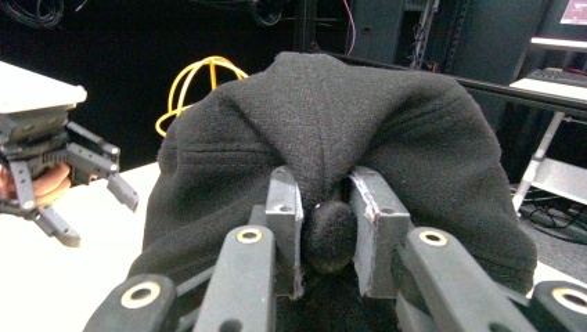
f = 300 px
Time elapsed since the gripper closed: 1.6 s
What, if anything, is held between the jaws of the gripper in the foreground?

The gripper is holding a piece of dark fabric between its jaws.

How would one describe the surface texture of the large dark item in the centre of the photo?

Its surface appears soft and fuzzy, resembling fleece or felt.

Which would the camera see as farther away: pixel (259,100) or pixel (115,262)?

That would be pixel (115,262).

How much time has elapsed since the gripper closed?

The time elapsed since the gripper closed is 1.6 seconds.

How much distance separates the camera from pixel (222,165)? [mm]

Roughly 111 millimeters from the viewpoint.

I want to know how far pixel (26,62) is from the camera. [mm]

Roughly 914 millimeters from the viewpoint.

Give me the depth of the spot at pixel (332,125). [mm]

Depth: 98 millimeters.

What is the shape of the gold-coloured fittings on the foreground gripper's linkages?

The gold-coloured fittings are round and ring-shaped.

